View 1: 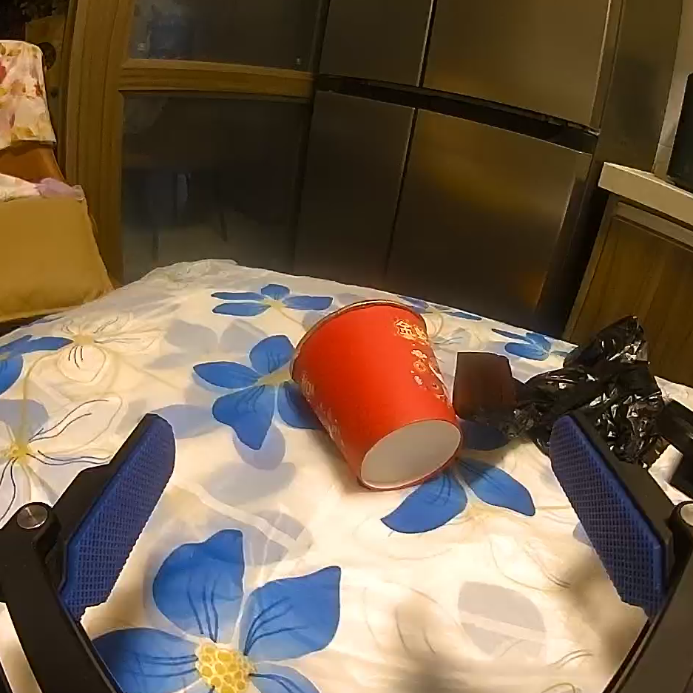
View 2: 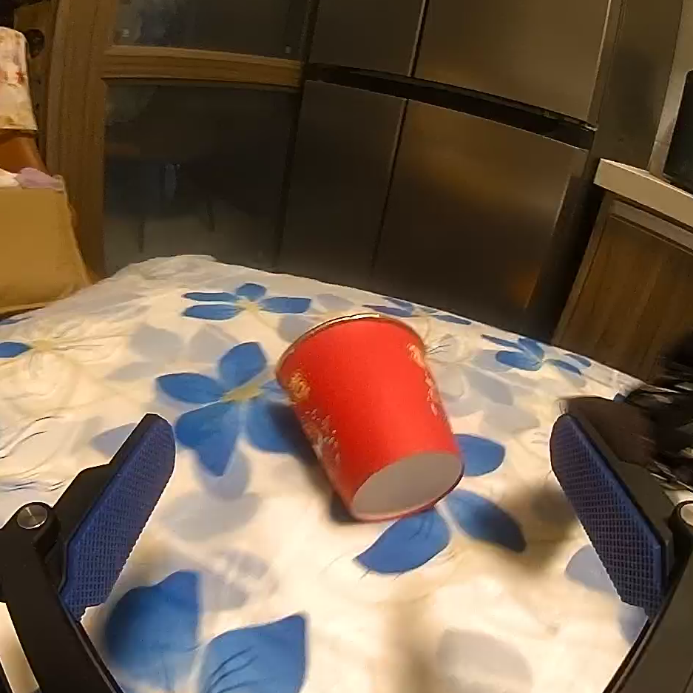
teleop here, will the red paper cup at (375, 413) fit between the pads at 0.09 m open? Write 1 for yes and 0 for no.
1
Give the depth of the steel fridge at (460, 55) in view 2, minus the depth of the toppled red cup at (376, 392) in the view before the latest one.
0.531 m.
